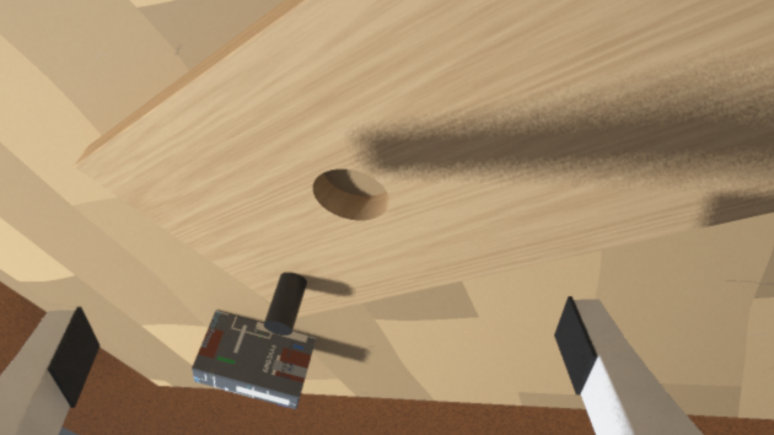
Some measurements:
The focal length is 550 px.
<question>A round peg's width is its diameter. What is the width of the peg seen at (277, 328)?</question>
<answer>approx. 1 centimeter</answer>
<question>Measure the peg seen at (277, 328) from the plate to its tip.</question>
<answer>approx. 2 centimeters</answer>
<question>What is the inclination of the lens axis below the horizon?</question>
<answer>approx. 37 degrees</answer>
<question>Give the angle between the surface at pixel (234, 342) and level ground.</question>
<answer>approx. 90 degrees</answer>
